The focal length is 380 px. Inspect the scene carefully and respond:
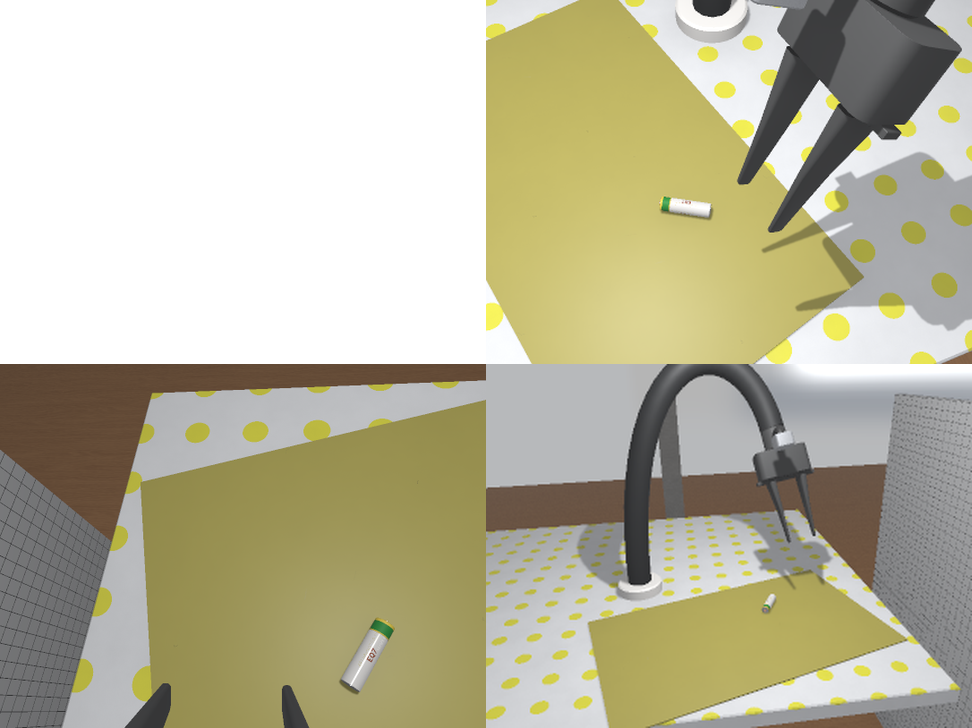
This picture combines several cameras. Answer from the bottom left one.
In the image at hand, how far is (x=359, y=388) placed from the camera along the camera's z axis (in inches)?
14.38

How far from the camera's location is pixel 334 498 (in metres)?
0.321

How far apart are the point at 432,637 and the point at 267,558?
13.3 centimetres

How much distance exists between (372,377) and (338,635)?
1334 millimetres

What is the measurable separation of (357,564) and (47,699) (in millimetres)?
657

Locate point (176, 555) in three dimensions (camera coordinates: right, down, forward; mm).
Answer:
(-56, 8, 326)

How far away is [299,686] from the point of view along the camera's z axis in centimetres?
27.0

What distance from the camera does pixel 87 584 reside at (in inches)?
31.70

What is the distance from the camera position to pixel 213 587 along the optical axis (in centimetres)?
30.9

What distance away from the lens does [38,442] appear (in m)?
1.510

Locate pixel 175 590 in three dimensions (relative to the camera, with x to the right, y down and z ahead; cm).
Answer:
(-5.5, 3.6, 31.3)

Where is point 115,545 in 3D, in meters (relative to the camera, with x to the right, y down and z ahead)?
(-0.114, -0.001, 0.343)

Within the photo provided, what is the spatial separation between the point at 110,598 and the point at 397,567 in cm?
23.2

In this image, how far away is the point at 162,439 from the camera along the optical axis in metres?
0.381

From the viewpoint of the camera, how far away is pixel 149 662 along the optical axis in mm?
296

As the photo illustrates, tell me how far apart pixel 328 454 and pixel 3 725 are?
0.637m

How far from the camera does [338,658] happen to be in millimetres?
272
